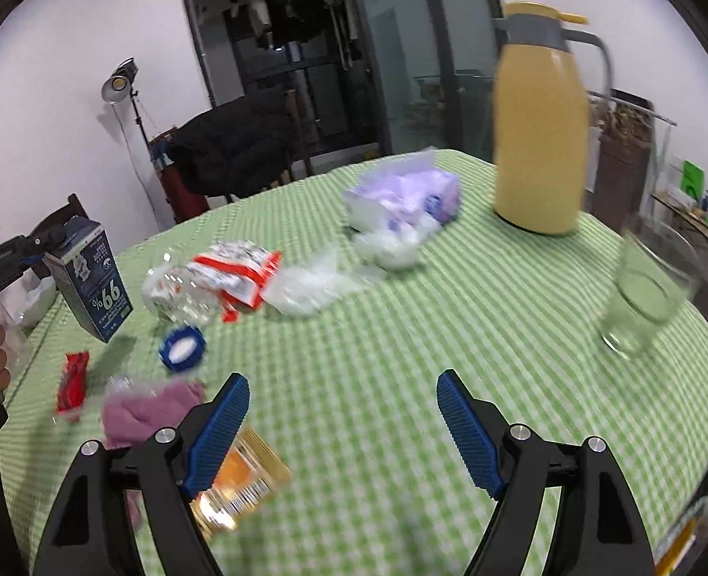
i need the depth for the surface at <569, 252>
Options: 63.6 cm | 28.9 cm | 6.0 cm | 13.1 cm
28.9 cm
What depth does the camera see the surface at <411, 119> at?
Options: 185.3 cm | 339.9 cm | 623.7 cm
185.3 cm
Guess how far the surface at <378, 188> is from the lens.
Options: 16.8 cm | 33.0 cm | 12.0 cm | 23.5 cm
33.0 cm
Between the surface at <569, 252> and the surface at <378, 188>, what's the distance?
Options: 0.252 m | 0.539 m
0.252 m
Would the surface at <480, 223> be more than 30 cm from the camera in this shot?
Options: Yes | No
Yes
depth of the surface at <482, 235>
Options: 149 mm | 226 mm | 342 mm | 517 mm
342 mm
